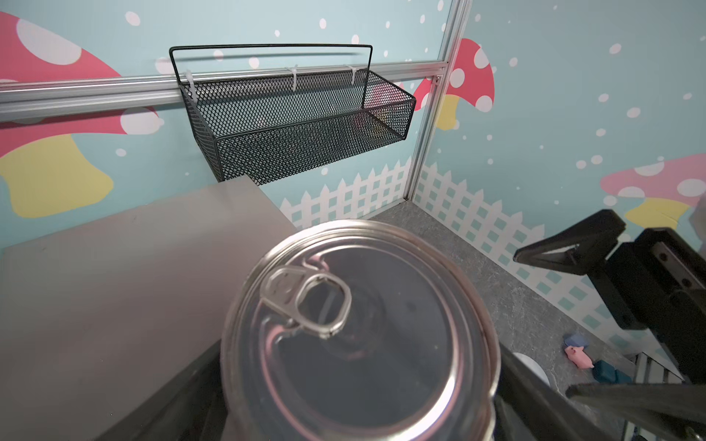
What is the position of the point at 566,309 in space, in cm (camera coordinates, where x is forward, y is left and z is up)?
(68.9, -58.2, -25.6)

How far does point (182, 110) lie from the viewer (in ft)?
1.310

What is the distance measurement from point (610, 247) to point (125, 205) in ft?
2.091

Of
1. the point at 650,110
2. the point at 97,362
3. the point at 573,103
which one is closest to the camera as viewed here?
the point at 97,362

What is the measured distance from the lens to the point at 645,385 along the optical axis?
143 millimetres

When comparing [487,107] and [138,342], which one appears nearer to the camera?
[138,342]

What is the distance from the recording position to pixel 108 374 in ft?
0.501

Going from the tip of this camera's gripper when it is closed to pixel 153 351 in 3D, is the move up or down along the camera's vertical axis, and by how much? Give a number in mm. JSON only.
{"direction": "down", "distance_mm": 36}

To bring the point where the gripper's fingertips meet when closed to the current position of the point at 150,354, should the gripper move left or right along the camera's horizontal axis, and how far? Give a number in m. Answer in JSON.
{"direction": "left", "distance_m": 0.137}

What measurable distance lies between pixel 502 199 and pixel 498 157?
114mm

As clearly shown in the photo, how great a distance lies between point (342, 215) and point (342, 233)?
0.697 meters

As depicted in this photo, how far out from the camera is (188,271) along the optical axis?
0.211 meters

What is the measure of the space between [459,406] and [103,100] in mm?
470

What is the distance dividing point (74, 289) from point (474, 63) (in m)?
0.844

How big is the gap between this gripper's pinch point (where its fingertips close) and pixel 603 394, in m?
0.169

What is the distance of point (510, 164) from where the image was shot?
2.241 ft

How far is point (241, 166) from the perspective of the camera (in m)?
0.319

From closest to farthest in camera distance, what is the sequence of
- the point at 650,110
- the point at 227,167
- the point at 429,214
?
the point at 227,167 → the point at 650,110 → the point at 429,214

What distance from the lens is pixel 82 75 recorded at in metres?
0.315

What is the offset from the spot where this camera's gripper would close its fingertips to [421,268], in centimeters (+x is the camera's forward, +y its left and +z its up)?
(0.5, -2.6, 3.0)

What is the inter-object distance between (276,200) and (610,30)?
762 mm

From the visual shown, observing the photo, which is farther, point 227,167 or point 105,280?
point 227,167

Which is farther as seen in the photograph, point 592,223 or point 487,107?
point 487,107

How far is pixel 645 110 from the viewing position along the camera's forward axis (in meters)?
0.470

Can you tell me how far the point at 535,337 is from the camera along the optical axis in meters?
0.590

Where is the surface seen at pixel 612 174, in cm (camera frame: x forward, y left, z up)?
(53.2, -55.0, 7.7)

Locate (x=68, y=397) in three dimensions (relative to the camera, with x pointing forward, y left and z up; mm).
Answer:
(143, 168, -100)
